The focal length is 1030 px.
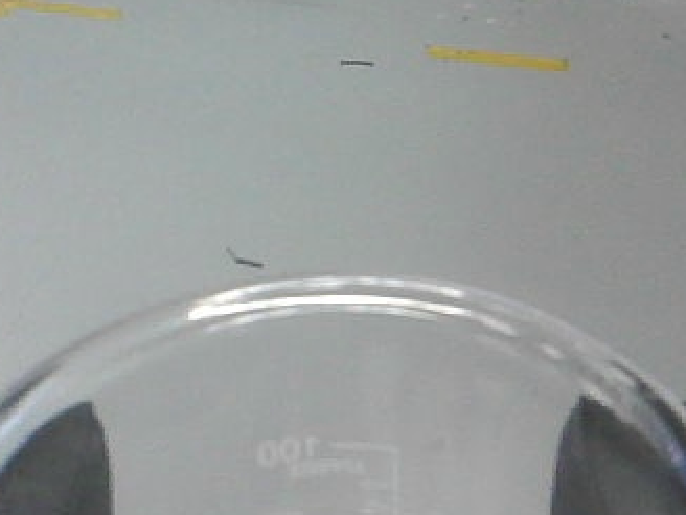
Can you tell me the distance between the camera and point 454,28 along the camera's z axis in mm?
2192

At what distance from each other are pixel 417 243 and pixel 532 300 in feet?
0.73

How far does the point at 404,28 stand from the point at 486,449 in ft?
6.88

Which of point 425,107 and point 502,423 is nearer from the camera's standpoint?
point 502,423

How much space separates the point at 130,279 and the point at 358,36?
0.83 metres

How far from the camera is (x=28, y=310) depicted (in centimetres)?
156.8

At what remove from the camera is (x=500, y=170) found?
1818 millimetres

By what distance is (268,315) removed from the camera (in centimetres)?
16.8

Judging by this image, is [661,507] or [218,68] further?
[218,68]

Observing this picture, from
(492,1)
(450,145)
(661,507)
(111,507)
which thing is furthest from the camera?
(492,1)

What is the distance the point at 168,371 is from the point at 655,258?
1.57 m

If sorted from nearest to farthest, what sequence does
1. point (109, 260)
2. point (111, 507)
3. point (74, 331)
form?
point (111, 507) → point (74, 331) → point (109, 260)

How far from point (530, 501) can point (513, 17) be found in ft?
7.07

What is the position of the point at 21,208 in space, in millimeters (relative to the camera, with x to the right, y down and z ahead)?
(-546, -85, 1752)

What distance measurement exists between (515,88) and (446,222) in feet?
1.44

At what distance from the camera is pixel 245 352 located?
6.50 inches

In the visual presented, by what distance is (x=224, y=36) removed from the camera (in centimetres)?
217.0

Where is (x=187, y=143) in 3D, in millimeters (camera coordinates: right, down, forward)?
(-287, -211, 1885)

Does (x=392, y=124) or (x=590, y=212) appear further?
(x=392, y=124)

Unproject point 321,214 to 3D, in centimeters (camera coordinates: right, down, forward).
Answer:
(-3.7, -7.3, 173.2)

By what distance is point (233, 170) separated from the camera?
1826 mm

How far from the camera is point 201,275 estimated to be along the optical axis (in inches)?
63.72

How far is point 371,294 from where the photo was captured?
7.14 inches
